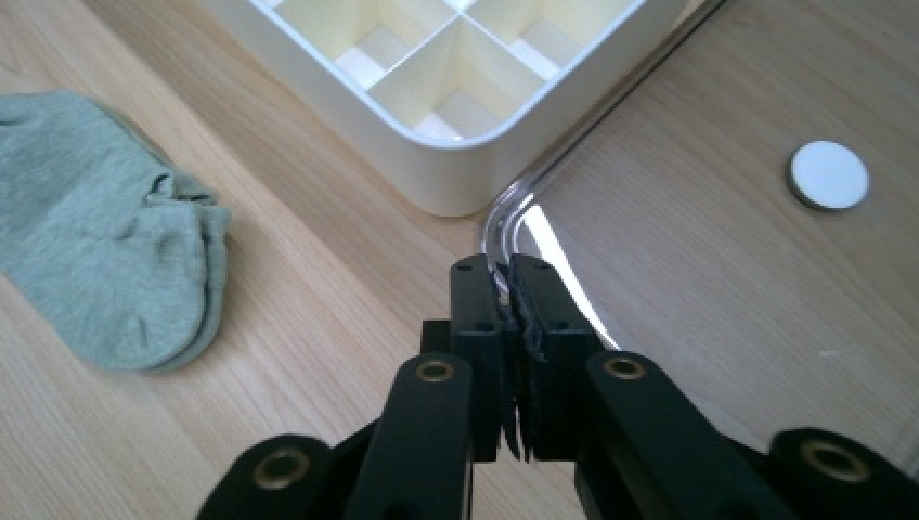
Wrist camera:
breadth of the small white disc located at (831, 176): 4 cm
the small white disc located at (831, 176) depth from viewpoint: 22 cm
